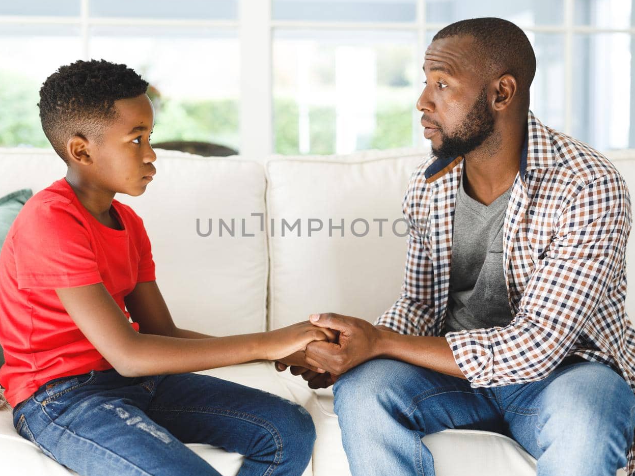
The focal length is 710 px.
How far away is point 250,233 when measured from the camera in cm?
186

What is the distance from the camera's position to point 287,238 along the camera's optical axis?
1853 millimetres

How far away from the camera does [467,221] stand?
1.52 metres

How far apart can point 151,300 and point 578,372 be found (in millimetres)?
841

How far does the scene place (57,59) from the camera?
3.49 m

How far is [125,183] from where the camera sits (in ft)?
4.23

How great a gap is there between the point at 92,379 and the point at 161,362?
130 millimetres

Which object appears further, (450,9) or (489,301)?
(450,9)

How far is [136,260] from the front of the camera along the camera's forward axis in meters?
1.42

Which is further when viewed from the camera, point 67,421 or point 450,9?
point 450,9

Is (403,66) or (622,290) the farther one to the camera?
(403,66)

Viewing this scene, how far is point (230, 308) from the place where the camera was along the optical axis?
181 centimetres

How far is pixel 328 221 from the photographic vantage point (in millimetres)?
1843

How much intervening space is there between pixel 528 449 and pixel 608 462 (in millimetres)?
186

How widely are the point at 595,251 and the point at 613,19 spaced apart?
6.05ft

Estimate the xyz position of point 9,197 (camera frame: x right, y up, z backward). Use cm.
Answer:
(-74, 10, -171)

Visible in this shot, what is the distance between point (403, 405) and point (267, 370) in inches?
20.0

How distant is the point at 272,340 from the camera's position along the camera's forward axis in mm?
1301

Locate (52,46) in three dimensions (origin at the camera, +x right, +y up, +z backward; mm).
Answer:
(-1446, 1046, -3839)

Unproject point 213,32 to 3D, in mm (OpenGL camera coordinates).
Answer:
(-490, 968, -3327)

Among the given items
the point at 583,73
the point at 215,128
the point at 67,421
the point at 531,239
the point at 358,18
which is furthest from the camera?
the point at 215,128

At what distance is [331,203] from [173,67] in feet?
10.4

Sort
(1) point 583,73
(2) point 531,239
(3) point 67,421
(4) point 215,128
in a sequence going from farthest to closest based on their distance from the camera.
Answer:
(4) point 215,128
(1) point 583,73
(2) point 531,239
(3) point 67,421
